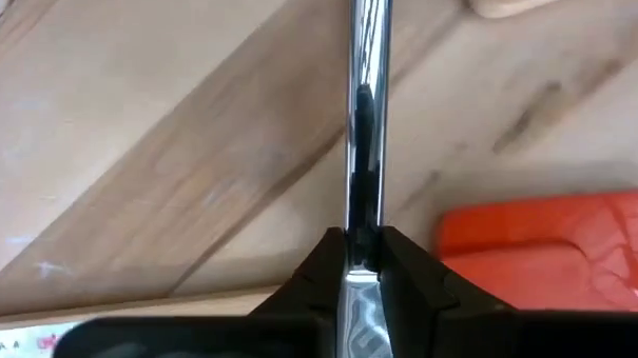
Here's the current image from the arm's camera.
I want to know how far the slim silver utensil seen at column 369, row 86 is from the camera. Approx. 8.9 cm
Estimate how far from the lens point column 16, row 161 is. Approx. 10.4 cm
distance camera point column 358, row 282 Approx. 9.9 cm
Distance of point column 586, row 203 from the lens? Approx. 10.9 cm
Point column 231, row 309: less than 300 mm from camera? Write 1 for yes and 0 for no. 1
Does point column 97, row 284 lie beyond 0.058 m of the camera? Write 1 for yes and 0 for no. 1
